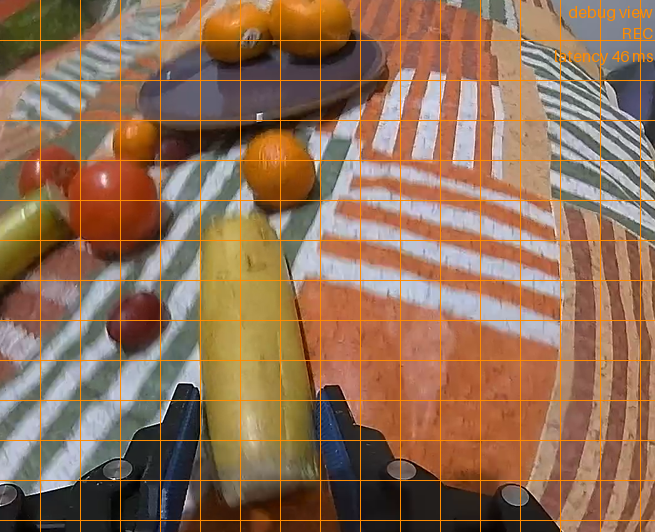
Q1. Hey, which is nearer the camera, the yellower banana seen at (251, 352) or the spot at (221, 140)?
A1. The yellower banana seen at (251, 352)

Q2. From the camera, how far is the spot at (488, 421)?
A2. 12.7 centimetres

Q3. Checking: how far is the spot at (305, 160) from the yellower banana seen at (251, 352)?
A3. 10.5 centimetres

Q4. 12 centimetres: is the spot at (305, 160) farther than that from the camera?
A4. Yep

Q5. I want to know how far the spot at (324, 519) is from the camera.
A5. 10.8 centimetres

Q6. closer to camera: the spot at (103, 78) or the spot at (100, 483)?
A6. The spot at (100, 483)

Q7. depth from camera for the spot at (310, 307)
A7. 15.3 centimetres

